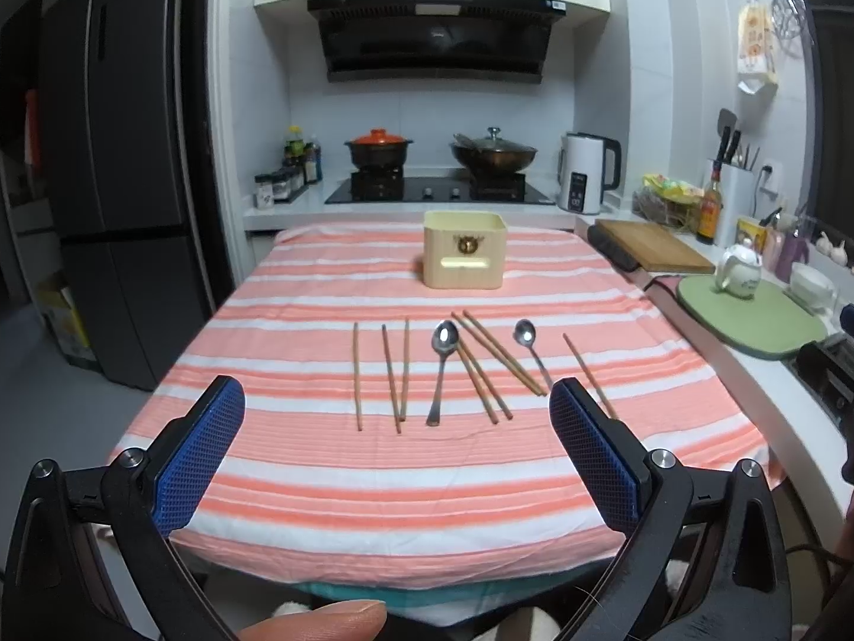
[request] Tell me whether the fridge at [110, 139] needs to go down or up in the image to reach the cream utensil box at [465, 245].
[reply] Down
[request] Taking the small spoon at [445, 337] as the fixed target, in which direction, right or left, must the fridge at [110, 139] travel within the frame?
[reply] Right
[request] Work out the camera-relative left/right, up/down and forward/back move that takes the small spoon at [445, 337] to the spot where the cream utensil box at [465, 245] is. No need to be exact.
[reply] 2 inches right, 6 inches up and 5 inches forward
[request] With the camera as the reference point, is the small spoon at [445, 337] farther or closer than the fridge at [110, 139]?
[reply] Closer
